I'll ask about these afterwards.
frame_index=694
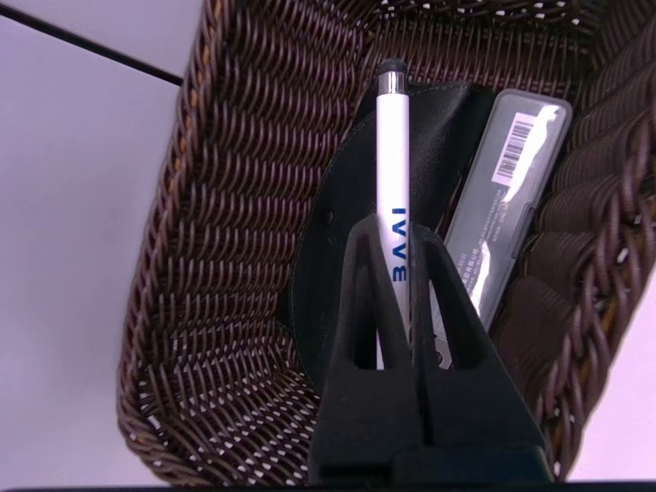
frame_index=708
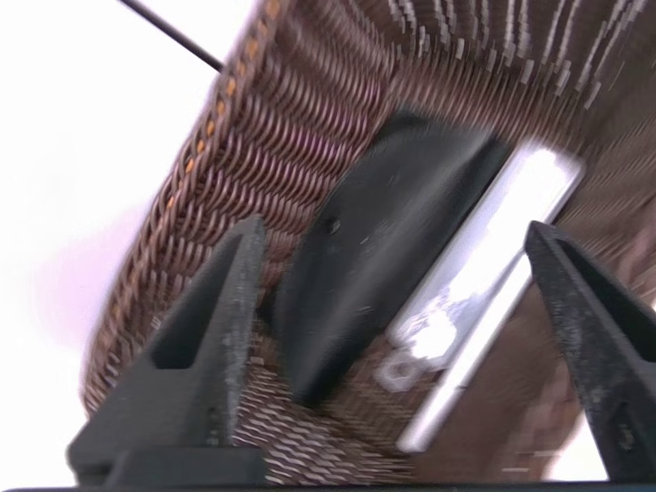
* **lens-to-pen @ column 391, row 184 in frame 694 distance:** 11.8 centimetres
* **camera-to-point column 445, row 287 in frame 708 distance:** 23.8 centimetres
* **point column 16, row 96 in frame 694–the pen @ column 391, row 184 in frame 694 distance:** 14.1 centimetres
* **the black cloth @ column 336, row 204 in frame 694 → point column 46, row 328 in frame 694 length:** 14.1 centimetres
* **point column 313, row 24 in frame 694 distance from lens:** 23.8 centimetres
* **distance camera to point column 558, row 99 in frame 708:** 23.5 centimetres
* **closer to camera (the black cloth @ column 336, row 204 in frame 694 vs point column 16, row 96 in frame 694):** point column 16, row 96 in frame 694
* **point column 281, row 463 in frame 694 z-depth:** 22.0 centimetres
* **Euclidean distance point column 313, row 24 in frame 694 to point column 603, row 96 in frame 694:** 14.9 centimetres
